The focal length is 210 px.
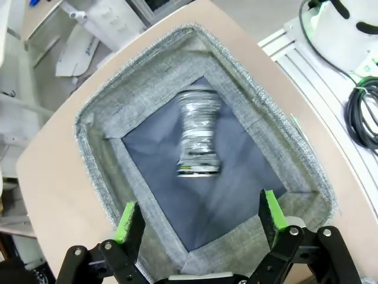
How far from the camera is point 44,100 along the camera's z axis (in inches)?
65.94

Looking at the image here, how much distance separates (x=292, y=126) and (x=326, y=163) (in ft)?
0.371

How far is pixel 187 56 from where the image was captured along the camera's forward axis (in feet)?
0.973

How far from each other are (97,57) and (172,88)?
5.008ft

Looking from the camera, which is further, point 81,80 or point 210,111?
point 81,80

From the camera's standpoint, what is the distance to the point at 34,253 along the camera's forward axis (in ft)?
4.061

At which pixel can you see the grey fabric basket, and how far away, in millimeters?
(148, 71), 287 millimeters

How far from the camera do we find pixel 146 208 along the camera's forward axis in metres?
0.300

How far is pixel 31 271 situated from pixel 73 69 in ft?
4.925

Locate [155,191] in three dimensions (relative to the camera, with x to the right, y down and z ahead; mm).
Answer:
(-49, 67, 303)

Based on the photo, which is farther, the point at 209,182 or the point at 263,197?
the point at 209,182

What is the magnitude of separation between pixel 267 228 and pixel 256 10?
157.3 cm

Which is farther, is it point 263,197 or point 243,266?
point 243,266

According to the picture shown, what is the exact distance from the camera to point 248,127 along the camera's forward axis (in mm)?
279

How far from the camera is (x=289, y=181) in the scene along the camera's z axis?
0.252 metres

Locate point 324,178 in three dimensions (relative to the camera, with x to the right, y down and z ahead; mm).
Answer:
(131, 32, 177)

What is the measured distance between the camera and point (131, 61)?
0.844 ft

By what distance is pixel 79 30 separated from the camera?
158.5cm
